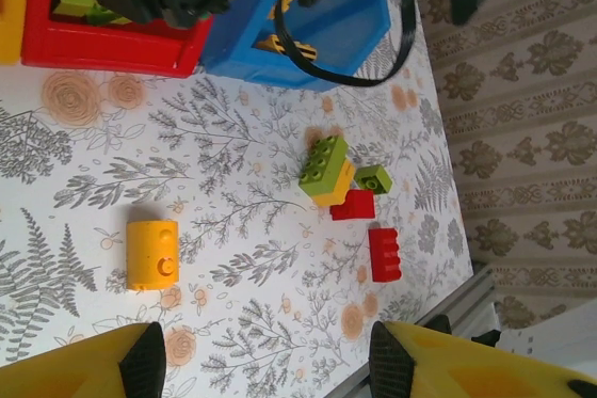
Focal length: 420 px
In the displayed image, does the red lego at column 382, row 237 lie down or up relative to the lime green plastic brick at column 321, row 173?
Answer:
down
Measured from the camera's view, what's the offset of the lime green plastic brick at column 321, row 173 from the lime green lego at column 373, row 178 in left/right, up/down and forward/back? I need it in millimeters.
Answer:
73 left, 3 up and 74 back
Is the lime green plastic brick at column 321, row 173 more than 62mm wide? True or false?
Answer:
false
